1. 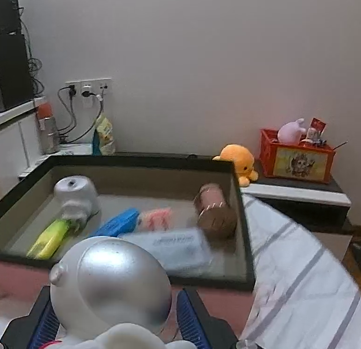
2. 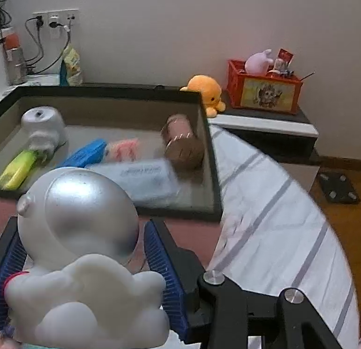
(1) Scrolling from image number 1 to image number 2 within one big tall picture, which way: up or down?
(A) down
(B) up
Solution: (A)
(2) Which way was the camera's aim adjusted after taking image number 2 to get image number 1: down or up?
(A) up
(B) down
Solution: (A)
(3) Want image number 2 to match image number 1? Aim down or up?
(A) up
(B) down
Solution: (A)
